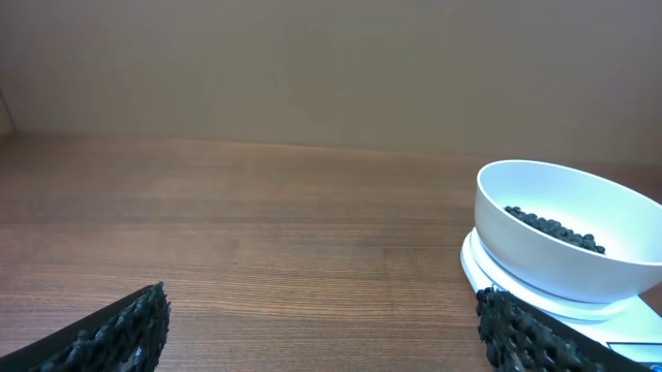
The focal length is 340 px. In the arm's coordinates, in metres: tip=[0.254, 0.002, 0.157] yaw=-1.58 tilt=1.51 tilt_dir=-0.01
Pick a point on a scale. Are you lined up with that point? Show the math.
Scale: pixel (622, 324)
Where the gripper would land if lowered straight down: below the image
Gap right in the image ~ 0.257 m
Gap up in the image ~ 0.121 m
Image right, in the arm's axes = (cos(yaw), sin(yaw)) = (cos(-1.58), sin(-1.58)) = (-0.009, -1.000)
Image up, in the arm's axes = (-sin(yaw), cos(yaw)) = (1.000, -0.009)
Move = gap right * image right + gap up * image up = 0.257 * (-0.009, -1.000) + 0.121 * (1.000, -0.009) = (0.119, -0.258) m
New position = tip + move = (0.254, 0.002) + (0.119, -0.258) = (0.373, -0.256) m
Distance to move = sqrt(0.119**2 + (-0.258)**2) = 0.284 m
Lined up (within 0.02 m)? 0.284 >= 0.02, so no
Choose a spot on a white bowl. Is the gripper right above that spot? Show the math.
White bowl: pixel (571, 196)
Where the gripper would land if lowered straight down: below the image
Gap right in the image ~ 0.269 m
Gap up in the image ~ 0.246 m
Image right, in the arm's axes = (cos(yaw), sin(yaw)) = (cos(-1.58), sin(-1.58)) = (-0.009, -1.000)
Image up, in the arm's axes = (-sin(yaw), cos(yaw)) = (1.000, -0.009)
Move = gap right * image right + gap up * image up = 0.269 * (-0.009, -1.000) + 0.246 * (1.000, -0.009) = (0.244, -0.271) m
New position = tip + move = (0.254, 0.002) + (0.244, -0.271) = (0.498, -0.269) m
Distance to move = sqrt(0.244**2 + (-0.271)**2) = 0.365 m
Lined up (within 0.02 m)? 0.365 >= 0.02, so no
